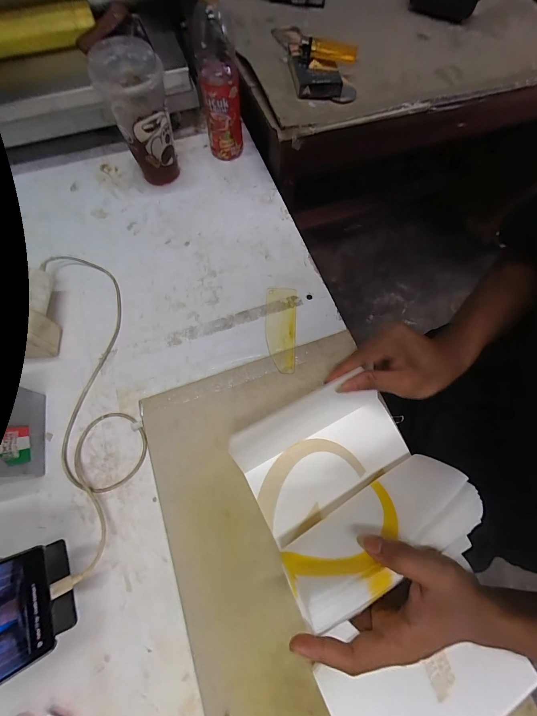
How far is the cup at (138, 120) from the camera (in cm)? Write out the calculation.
Opposite edges: (101, 40), (177, 177)
Real size ≈ 22.3 cm
Size in pixels = √((177 − 101)² + (177 − 40)²) = 157 px
Focal length ≈ 290 px
Depth = focal length × real size ÷ size in pixels = 290 × 22.3 ÷ 157 = 41.2 cm
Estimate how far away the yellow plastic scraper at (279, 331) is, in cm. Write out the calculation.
Opposite edges: (283, 288), (280, 372)
Real size ≈ 11.1 cm
Size in pixels = √((283 − 280)² + (372 − 288)²) = 84 px
Depth = focal length × real size ÷ size in pixels = 290 × 11.1 ÷ 84 = 38.3 cm
